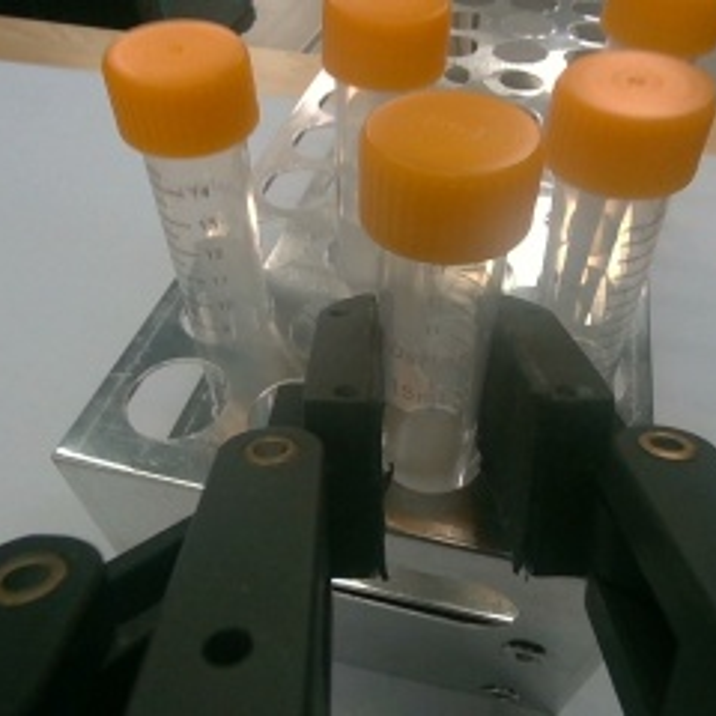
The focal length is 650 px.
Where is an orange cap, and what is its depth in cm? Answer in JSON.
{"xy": [177, 64], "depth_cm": 8.9}
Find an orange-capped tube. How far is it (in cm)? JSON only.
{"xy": [451, 141], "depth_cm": 6.4}
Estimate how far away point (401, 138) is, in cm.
6.4
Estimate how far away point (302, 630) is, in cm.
5.0
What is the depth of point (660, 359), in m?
0.229
